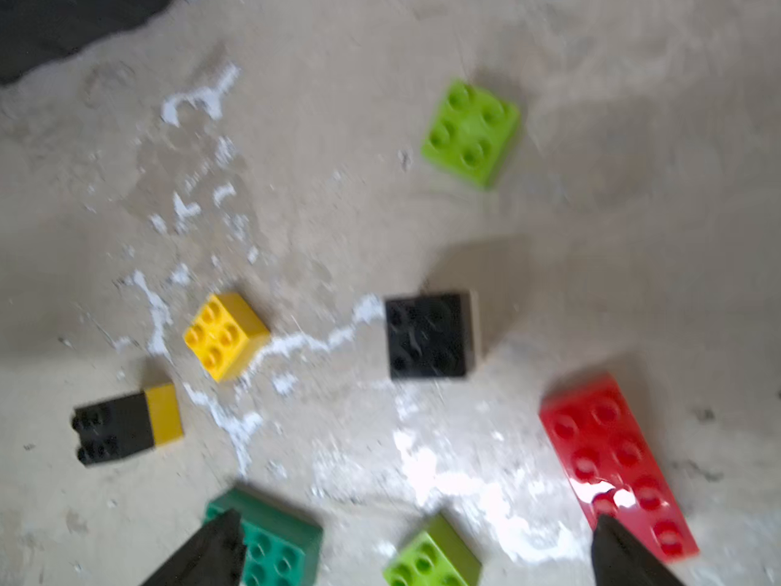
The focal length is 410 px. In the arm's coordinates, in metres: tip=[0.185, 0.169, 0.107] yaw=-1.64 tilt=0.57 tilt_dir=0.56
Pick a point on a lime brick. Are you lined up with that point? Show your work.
Lime brick: pixel (432, 574)
Where the gripper would land: (488, 420)
Gap right in the picture ≈ -0.021 m
Gap up in the picture ≈ -0.062 m
Picture right, in the arm's axes = (cos(yaw), sin(yaw)) = (cos(-1.64), sin(-1.64)) = (-0.069, -0.998)
Picture up, in the arm's axes = (-sin(yaw), cos(yaw)) = (0.998, -0.069)
Move = gap right × picture right + gap up × picture up = -0.021 × (-0.069, -0.998) + (-0.062) × (0.998, -0.069) = (-0.060, 0.025) m
Goal = tip + move = (0.185, 0.169) + (-0.060, 0.025) = (0.125, 0.194) m
Length of the move = √((-0.060)² + 0.025²) = 0.065 m
Lined up (within 0.02 m)? 0.065 ≥ 0.02, so no
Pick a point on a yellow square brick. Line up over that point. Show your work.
Yellow square brick: pixel (228, 333)
Where the gripper would land: (488, 420)
Gap right in the picture ≈ -0.129 m
Gap up in the picture ≈ 0.035 m
Picture right, in the arm's axes = (cos(yaw), sin(yaw)) = (cos(-1.64), sin(-1.64)) = (-0.069, -0.998)
Picture up, in the arm's axes = (-sin(yaw), cos(yaw)) = (0.998, -0.069)
Move = gap right × picture right + gap up × picture up = -0.129 × (-0.069, -0.998) + 0.035 × (0.998, -0.069) = (0.044, 0.126) m
Goal = tip + move = (0.185, 0.169) + (0.044, 0.126) = (0.229, 0.295) m
Length of the move = √(0.044² + 0.126²) = 0.133 m
Lined up already (within 0.02 m)? 0.133 ≥ 0.02, so no
